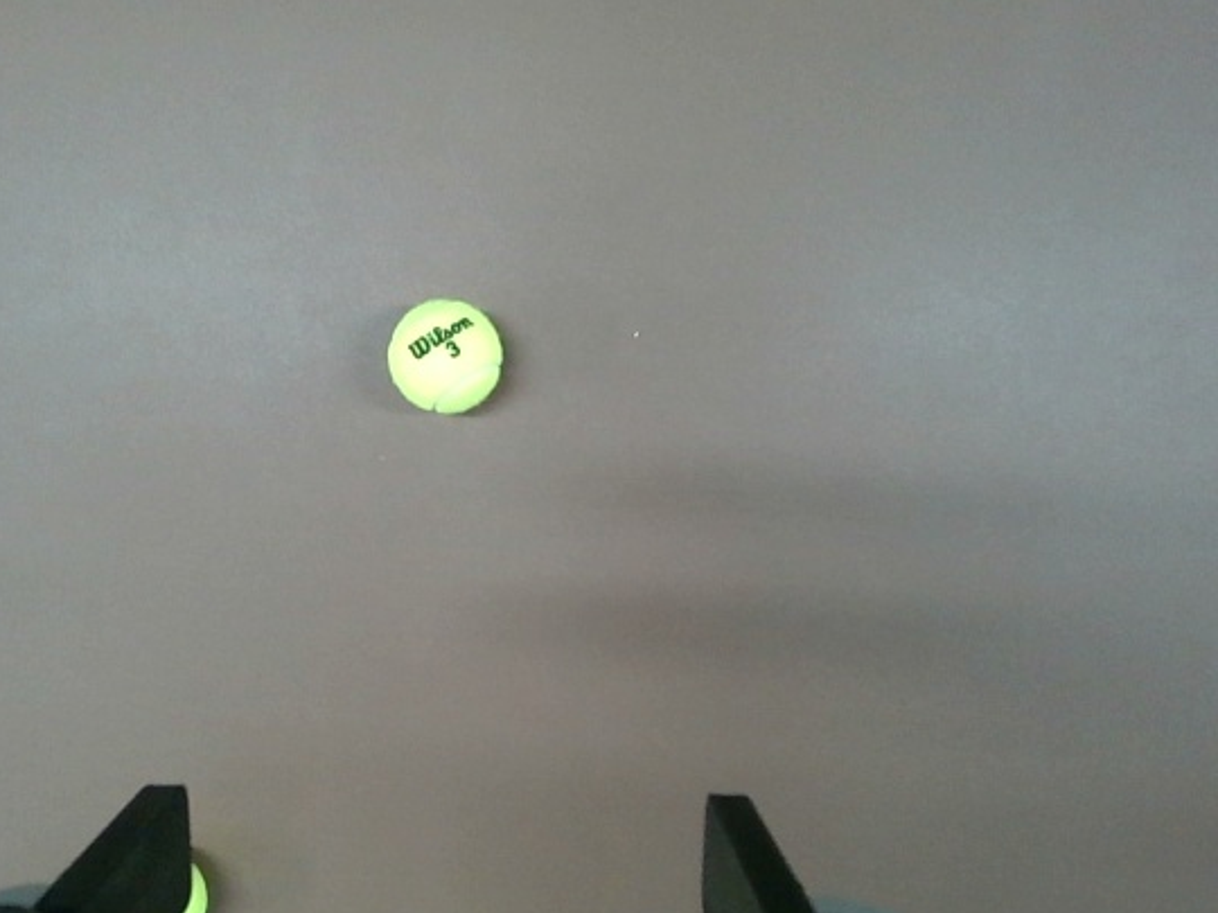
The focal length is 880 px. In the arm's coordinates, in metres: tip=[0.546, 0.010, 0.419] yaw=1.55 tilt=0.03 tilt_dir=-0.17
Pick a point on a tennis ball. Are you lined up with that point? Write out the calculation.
Tennis ball: pixel (443, 357)
Where the gripper would land: (491, 532)
Gap right in the picture ≈ -0.024 m
Gap up in the picture ≈ 0.113 m
Picture right, in the arm's axes = (cos(yaw), sin(yaw)) = (cos(1.55), sin(1.55)) = (0.021, 1.000)
Picture up, in the arm's axes = (-sin(yaw), cos(yaw)) = (-1.000, 0.021)
Move = gap right × picture right + gap up × picture up = -0.024 × (0.021, 1.000) + 0.113 × (-1.000, 0.021) = (-0.114, -0.022) m
Goal = tip + move = (0.546, 0.010) + (-0.114, -0.022) = (0.432, -0.012) m
Distance to move = √((-0.114)² + (-0.022)²) = 0.116 m
Lined up (within 0.02 m)? 0.116 ≥ 0.02, so no
